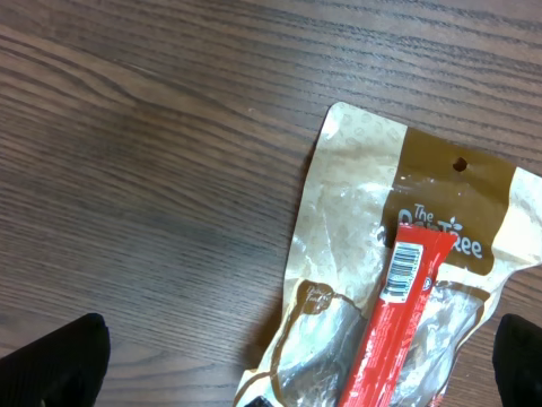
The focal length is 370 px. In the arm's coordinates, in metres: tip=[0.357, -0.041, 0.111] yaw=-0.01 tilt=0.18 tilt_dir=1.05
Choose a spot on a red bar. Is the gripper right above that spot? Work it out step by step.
Red bar: pixel (402, 305)
Spot straight below the gripper: (276, 201)
Gap right in the picture ≈ 0.065 m
Gap up in the picture ≈ -0.047 m
Picture right, in the arm's axes = (cos(yaw), sin(yaw)) = (cos(-0.01), sin(-0.01)) = (1.000, -0.010)
Picture up, in the arm's axes = (-sin(yaw), cos(yaw)) = (0.010, 1.000)
Move = gap right × picture right + gap up × picture up = 0.065 × (1.000, -0.010) + (-0.047) × (0.010, 1.000) = (0.065, -0.048) m
Goal = tip + move = (0.357, -0.041) + (0.065, -0.048) = (0.422, -0.089) m
Length of the move = √(0.065² + (-0.048)²) = 0.081 m
Lined up (within 0.02 m)? 0.081 ≥ 0.02, so no
